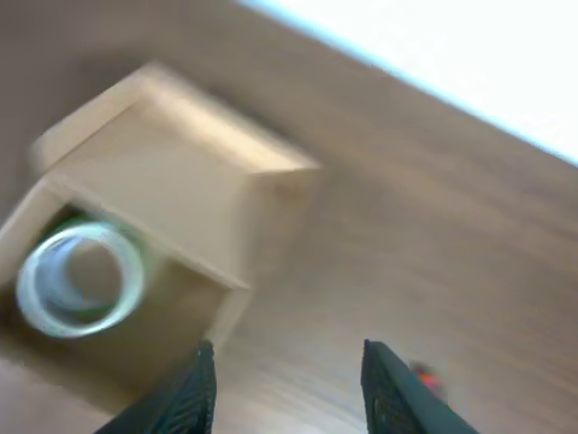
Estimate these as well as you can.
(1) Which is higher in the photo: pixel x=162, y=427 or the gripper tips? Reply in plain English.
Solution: In the photo, the gripper tips appear higher than pixel x=162, y=427.
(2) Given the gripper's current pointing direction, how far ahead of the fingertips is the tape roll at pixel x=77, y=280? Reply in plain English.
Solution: Close to 25.2cm.
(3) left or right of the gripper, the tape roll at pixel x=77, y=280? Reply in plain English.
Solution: Left, I think.
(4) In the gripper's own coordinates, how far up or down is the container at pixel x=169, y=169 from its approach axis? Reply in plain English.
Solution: It's 3.6cm down in the gripper's frame.
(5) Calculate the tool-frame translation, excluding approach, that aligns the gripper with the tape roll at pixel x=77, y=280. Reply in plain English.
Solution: It's 21.4cm to the left and 14.8cm down.
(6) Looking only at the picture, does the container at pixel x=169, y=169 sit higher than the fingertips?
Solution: Yes.
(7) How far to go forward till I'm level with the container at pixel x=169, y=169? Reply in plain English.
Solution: Roughly 26.2cm.
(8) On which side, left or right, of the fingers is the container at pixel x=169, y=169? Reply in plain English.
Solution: I'm going with left.
